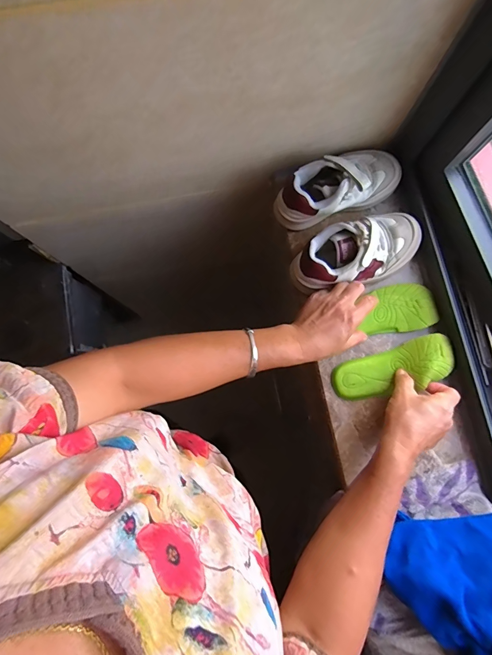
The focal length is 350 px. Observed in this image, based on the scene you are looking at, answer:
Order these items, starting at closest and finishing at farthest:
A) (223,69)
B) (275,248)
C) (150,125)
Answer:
(223,69)
(150,125)
(275,248)

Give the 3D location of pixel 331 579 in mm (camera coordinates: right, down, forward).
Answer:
(87, 256, 353)

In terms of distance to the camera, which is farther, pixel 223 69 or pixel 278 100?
pixel 278 100

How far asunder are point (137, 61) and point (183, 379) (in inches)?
12.71

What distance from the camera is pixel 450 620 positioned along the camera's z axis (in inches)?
14.83

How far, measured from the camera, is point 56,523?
0.631 ft

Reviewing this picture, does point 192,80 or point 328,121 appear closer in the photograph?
point 192,80

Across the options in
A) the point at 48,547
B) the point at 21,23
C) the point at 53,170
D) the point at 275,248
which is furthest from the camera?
the point at 275,248

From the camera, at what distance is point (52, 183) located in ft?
1.587

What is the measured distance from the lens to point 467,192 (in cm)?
48.0

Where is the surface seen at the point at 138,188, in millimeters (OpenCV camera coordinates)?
(-166, -214, 535)

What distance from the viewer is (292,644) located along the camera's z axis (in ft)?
0.971

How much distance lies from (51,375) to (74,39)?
0.295 metres

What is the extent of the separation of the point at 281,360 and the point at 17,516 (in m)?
0.302

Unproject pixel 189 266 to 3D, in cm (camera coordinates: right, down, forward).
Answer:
(-13.4, -14.5, 82.7)

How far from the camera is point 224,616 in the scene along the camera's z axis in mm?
223

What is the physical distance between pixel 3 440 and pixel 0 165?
38.6 centimetres

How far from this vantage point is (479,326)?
501 millimetres

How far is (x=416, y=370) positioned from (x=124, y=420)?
388mm

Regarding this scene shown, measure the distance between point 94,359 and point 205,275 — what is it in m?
0.534

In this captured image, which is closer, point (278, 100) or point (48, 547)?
point (48, 547)

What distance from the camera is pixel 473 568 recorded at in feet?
1.275

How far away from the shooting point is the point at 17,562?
0.557ft
